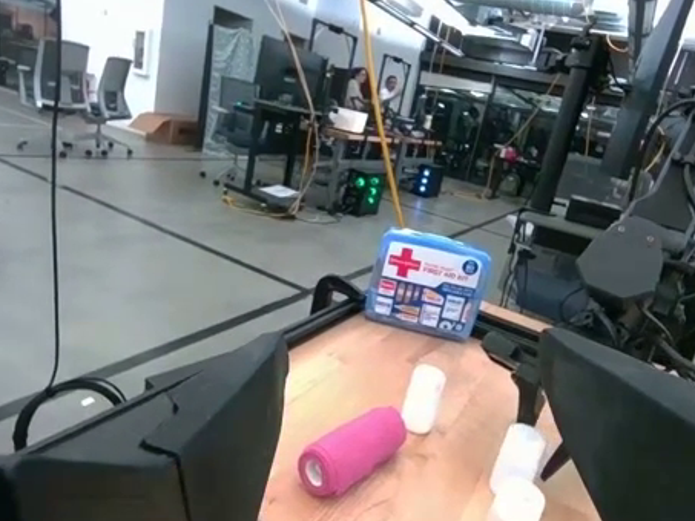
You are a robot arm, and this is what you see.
Range to the spot at (395,109), in centimeters? Just the number. -> 582
The spot at (249,414) vs the spot at (324,226), which is nearer the lens? -> spot at (249,414)
how far away is the spot at (324,226) from the spot at (63,239)
[centimeters] Just the number. -> 224
How much distance separates the camera from the spot at (388,287), in centimeters? Just the number. -> 71
distance camera the spot at (151,293)
[centimeters] Just the number. -> 269
